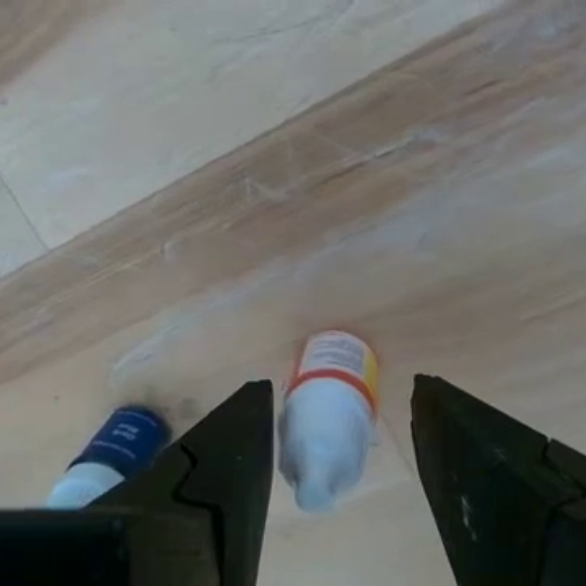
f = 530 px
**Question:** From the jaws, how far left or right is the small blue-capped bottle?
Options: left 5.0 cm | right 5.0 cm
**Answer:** left 5.0 cm

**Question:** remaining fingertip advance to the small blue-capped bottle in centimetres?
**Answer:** 1.0 cm

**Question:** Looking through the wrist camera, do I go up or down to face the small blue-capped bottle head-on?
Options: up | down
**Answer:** down

